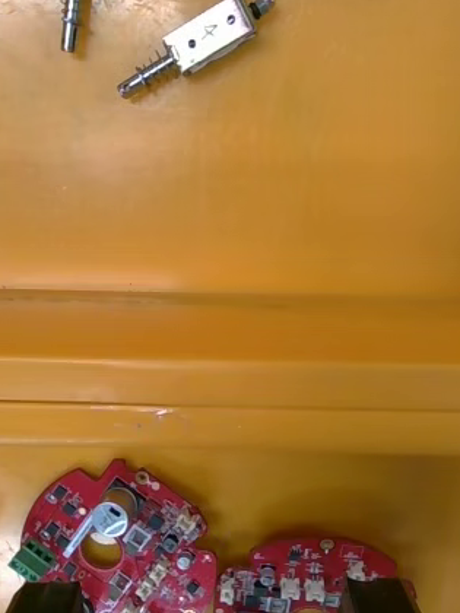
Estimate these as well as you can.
<question>Which is nearer in depth, the spot at [6, 501] or the spot at [215, 146]?</question>
<answer>the spot at [215, 146]</answer>
<question>From the spot at [333, 337], how far is the spot at [18, 397], in millimetres?</question>
<answer>approx 103 mm</answer>
<question>distance from camera to the spot at [435, 228], in millimetres?</question>
<answer>I'd say 226 mm.</answer>
<question>I need to know: is the spot at [281, 291] over 500 mm from the camera? Return a boolean.</question>
<answer>False</answer>
<question>What is the Euclidean distance between the spot at [6, 501] and the spot at [215, 146], in millimetres?</question>
<answer>That's roughly 182 mm.</answer>
<question>Estimate the camera's range to the spot at [119, 507]. [millimetres]</question>
<answer>The camera is 231 mm from the spot at [119, 507].</answer>
<question>Can you estimate how far the spot at [119, 507] is from the spot at [435, 228], in millimetres?</question>
<answer>Somewhere around 169 mm.</answer>
<question>Work out how far the spot at [18, 397] is from the camera's viewpoint. [millimetres]</question>
<answer>It's roughly 174 mm from the lens.</answer>
